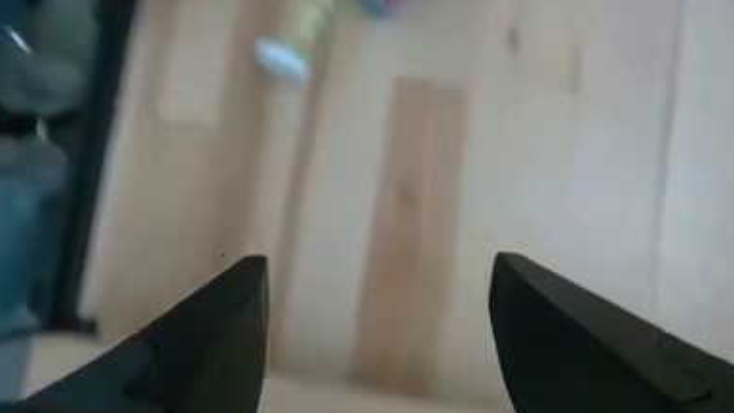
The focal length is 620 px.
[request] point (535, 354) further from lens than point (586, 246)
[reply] No.
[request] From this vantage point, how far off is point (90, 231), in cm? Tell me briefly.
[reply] Approximately 31.2 cm.
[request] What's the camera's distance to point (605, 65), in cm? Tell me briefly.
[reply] It's about 30.4 cm away.
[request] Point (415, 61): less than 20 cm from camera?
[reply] No.
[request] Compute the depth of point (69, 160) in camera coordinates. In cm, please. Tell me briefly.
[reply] About 31.6 cm from the camera.
